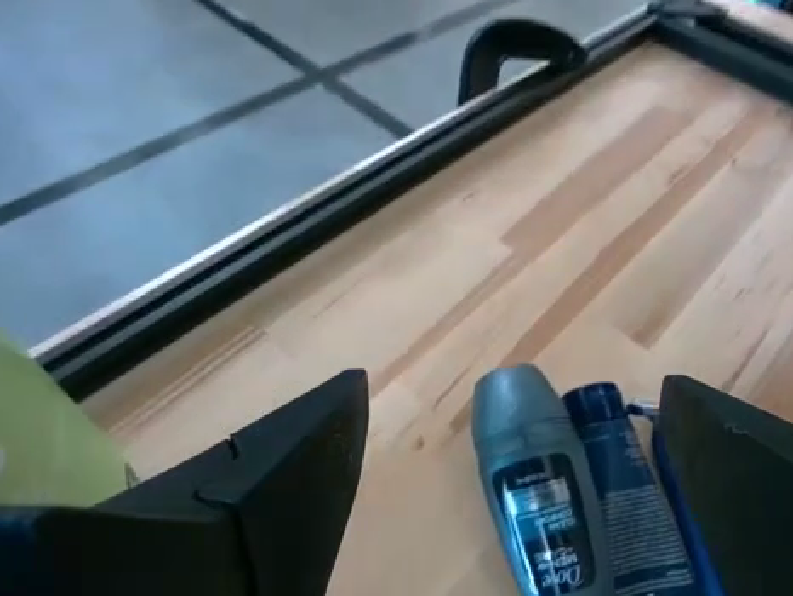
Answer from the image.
Is the blue tube seen at <620, 499> inside a full-height crop that spans from the image's left edge to the gripper? no
If I widen the canvas only on the side where the blue tube seen at <620, 499> lies relative to the gripper, do I extend the left or right edge? right
